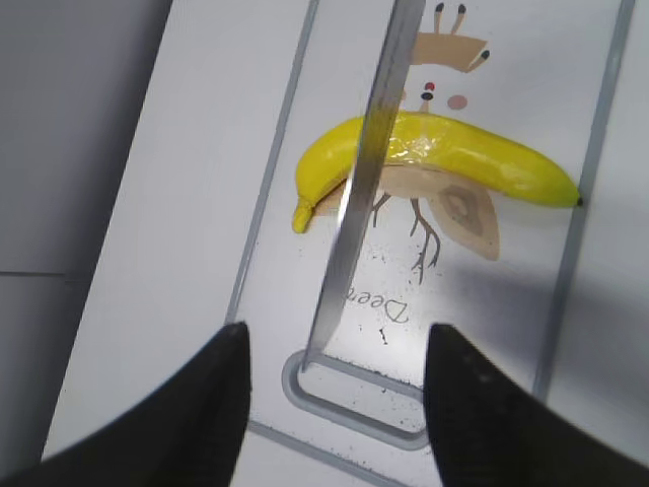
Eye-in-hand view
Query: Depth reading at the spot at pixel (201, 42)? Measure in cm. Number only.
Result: 41.2
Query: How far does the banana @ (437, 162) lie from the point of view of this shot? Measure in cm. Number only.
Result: 30.8
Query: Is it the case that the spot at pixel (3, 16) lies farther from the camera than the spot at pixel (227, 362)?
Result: Yes.
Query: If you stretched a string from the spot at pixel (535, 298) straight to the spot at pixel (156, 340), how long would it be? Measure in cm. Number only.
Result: 29.0
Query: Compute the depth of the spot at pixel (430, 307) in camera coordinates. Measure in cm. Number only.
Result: 33.1
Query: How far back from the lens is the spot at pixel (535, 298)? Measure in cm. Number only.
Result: 31.0
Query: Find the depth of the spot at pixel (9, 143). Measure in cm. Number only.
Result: 39.5
